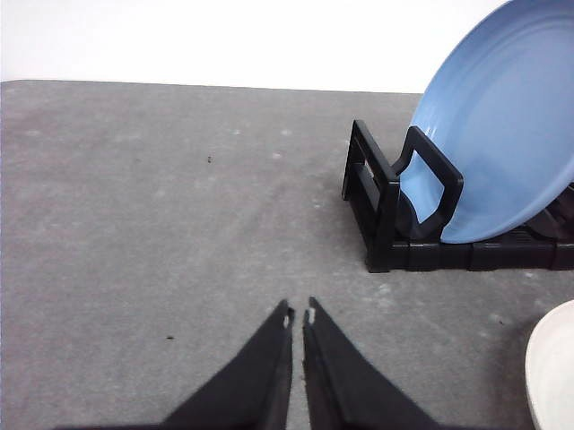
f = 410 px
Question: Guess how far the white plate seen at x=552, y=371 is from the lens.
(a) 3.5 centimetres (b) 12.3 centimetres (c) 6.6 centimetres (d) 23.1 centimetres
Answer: d

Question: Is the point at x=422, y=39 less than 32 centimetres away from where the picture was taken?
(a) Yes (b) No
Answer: b

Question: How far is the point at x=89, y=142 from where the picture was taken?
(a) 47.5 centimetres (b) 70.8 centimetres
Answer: a

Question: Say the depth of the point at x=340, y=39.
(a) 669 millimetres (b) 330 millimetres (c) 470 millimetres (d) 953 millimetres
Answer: a

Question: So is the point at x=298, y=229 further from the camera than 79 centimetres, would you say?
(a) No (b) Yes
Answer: a

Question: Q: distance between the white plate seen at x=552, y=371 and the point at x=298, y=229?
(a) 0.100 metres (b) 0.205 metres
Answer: b

